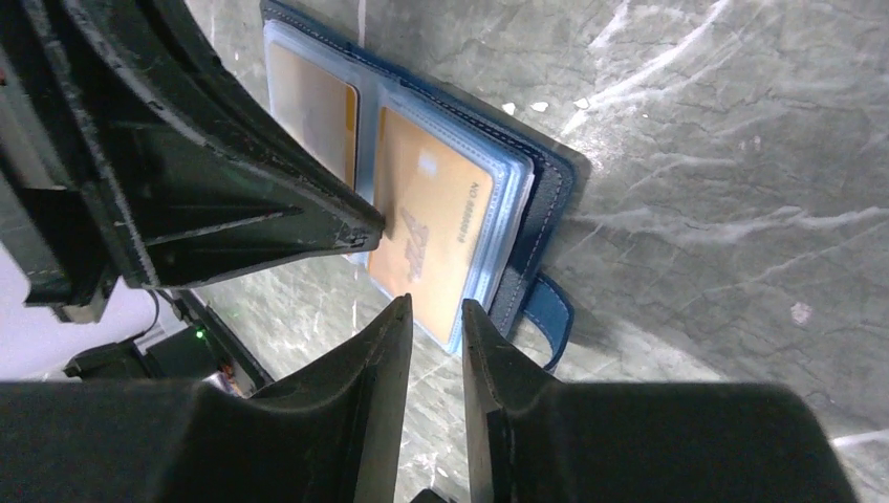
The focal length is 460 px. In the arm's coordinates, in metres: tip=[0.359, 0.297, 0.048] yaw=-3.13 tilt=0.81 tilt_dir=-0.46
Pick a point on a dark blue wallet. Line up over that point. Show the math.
Dark blue wallet: at (528, 296)
Spot straight below the gripper: (476, 280)
Offset right in the image ≈ 0.016 m
Offset up in the image ≈ -0.005 m
Image right, in the arm's axes = (cos(yaw), sin(yaw)) = (cos(-3.13), sin(-3.13)) = (-1.000, -0.012)
Image up, in the arm's axes = (-sin(yaw), cos(yaw)) = (0.012, -1.000)
Move = offset right × image right + offset up × image up = 0.016 × (-1.000, -0.012) + (-0.005) × (0.012, -1.000) = (-0.016, 0.005) m
New position = tip + move = (0.359, 0.297) + (-0.016, 0.005) = (0.343, 0.302) m
Distance to move = √((-0.016)² + 0.005²) = 0.017 m
Lined up before moving (within 0.02 m)? 0.017 < 0.02, so yes
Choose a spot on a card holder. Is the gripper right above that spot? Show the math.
Card holder: at (446, 128)
Spot straight below the gripper: (476, 280)
Offset right in the image ≈ -0.014 m
Offset up in the image ≈ 0.051 m
Image right, in the arm's axes = (cos(yaw), sin(yaw)) = (cos(-3.13), sin(-3.13)) = (-1.000, -0.012)
Image up, in the arm's axes = (-sin(yaw), cos(yaw)) = (0.012, -1.000)
Move = offset right × image right + offset up × image up = -0.014 × (-1.000, -0.012) + 0.051 × (0.012, -1.000) = (0.015, -0.051) m
New position = tip + move = (0.359, 0.297) + (0.015, -0.051) = (0.374, 0.246) m
Distance to move = √(0.015² + (-0.051)²) = 0.053 m
Lined up (within 0.02 m)? 0.053 ≥ 0.02, so no
